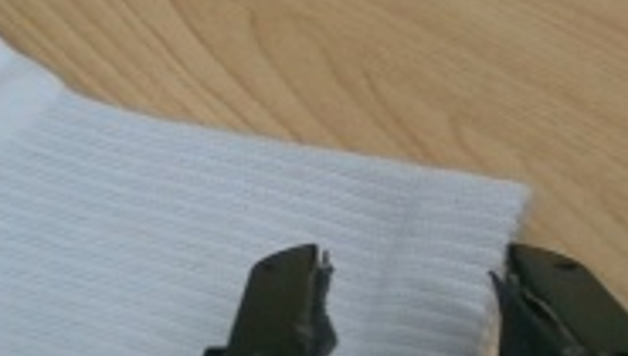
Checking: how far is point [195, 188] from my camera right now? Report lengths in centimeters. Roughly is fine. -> 15 centimeters
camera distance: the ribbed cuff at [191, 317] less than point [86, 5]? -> yes
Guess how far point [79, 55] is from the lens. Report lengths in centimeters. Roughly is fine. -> 17 centimeters
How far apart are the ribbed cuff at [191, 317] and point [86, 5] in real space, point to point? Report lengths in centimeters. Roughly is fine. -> 9 centimeters
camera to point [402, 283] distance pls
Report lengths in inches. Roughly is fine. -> 5 inches
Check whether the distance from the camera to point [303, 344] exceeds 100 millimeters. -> no
